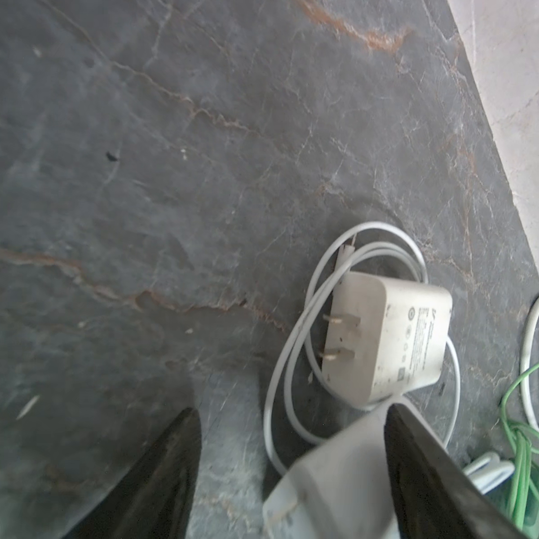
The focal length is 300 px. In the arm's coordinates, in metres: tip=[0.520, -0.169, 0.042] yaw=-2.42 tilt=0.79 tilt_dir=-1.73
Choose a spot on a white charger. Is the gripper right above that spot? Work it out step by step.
White charger: pixel (386, 336)
Spot straight below the gripper: (251, 400)
Error right in the picture ≈ 0.043 m
Error up in the picture ≈ 0.022 m
Picture right, in the arm's axes = (cos(yaw), sin(yaw)) = (cos(-2.42), sin(-2.42)) = (-0.751, -0.661)
Picture up, in the arm's axes = (-sin(yaw), cos(yaw)) = (0.661, -0.751)
Move = error right × picture right + error up × picture up = 0.043 × (-0.751, -0.661) + 0.022 × (0.661, -0.751) = (-0.018, -0.045) m
Target = tip + move = (0.520, -0.169) + (-0.018, -0.045) = (0.502, -0.214) m
Distance to move = √((-0.018)² + (-0.045)²) = 0.048 m
Lined up (within 0.02 m)? 0.048 ≥ 0.02, so no
